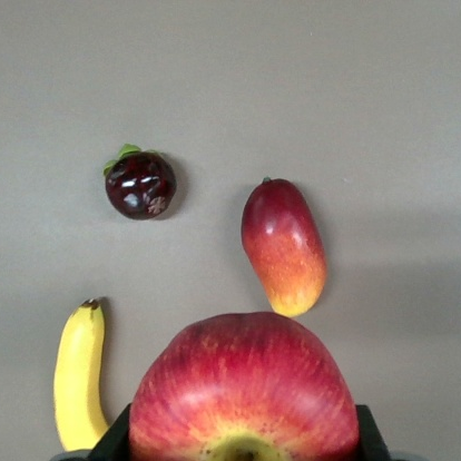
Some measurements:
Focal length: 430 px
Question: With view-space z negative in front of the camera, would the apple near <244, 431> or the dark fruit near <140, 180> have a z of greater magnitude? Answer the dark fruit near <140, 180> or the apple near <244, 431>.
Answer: the dark fruit

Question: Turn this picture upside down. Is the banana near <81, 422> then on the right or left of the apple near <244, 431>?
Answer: right

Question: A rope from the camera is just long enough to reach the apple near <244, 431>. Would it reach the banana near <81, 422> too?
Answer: no

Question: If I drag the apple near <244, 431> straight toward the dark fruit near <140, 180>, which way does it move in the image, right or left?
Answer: left

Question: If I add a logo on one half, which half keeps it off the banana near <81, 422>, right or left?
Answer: right

